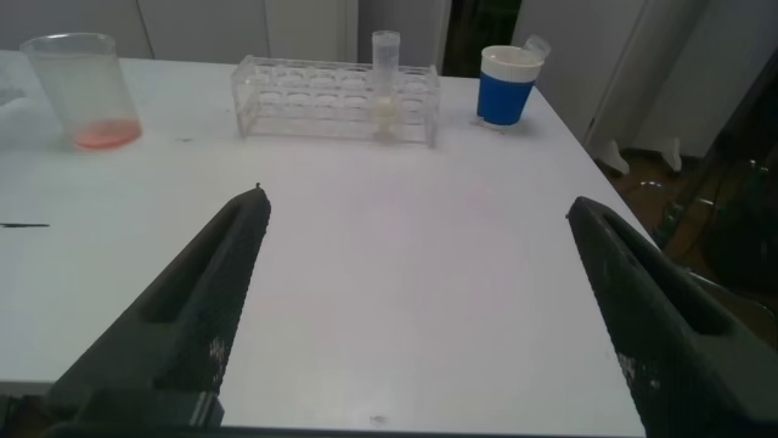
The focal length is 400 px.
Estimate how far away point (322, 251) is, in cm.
34.2
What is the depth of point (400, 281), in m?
0.32
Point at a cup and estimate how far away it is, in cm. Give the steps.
Location: (512, 65)
Edge pixels: (507, 124), (513, 46)
Apparent size = sqrt((513 - 507)**2 + (124 - 46)**2) = 78 px
Actual size ~ 10.0 cm
Depth = focal length * actual size / apparent size = 400 * 10.0 / 78 = 51.3 cm
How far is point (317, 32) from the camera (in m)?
1.13
